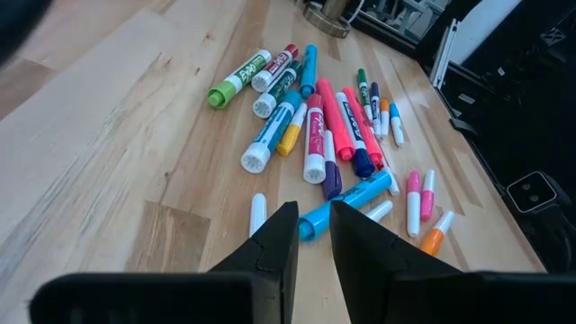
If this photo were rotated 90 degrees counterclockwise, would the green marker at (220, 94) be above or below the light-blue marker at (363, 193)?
below
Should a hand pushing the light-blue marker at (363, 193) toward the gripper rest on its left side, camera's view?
no
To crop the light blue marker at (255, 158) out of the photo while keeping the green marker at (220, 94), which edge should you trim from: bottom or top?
bottom
